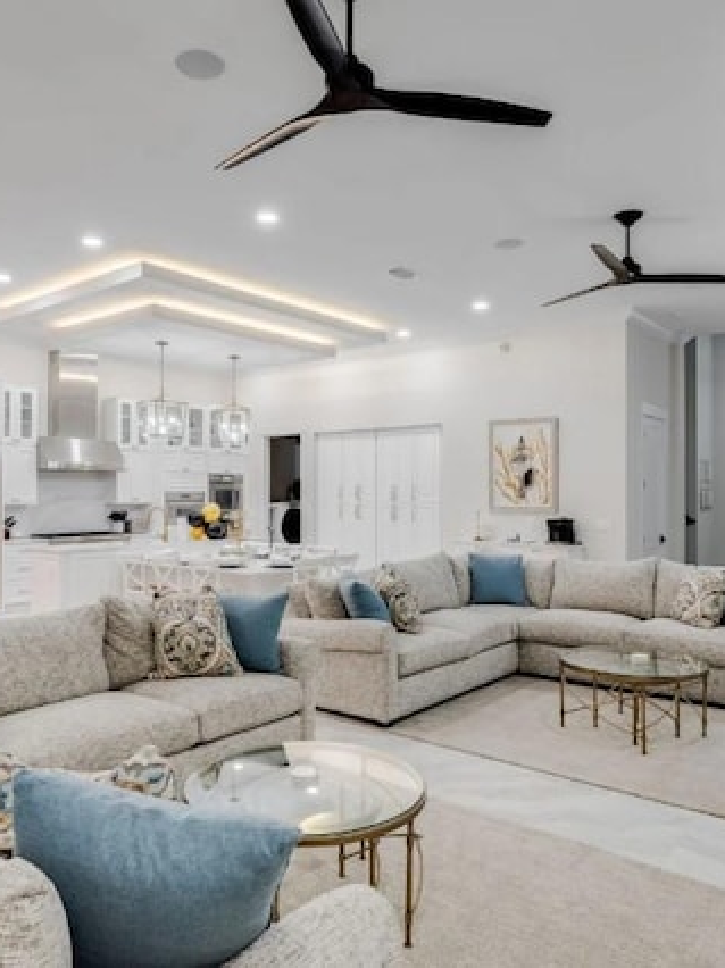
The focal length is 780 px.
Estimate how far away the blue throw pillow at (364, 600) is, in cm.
467.6
